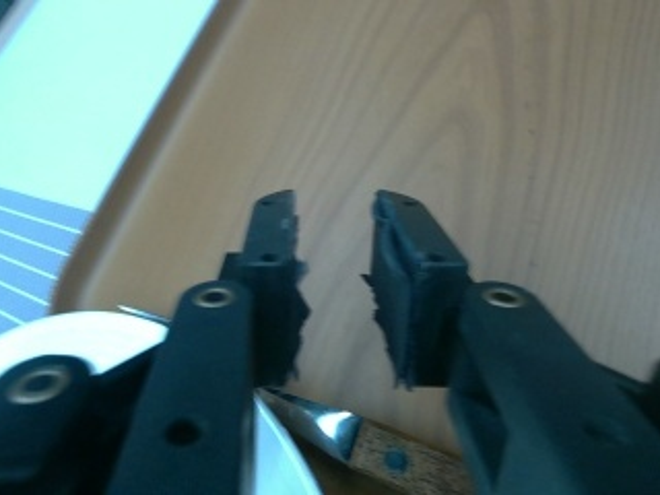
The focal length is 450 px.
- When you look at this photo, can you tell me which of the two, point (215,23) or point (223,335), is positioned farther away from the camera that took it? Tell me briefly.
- Point (215,23) is more distant.
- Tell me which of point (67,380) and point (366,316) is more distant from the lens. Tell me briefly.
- Point (366,316) is the farther one.
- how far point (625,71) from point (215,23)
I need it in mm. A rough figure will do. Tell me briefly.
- Just about 193 millimeters.
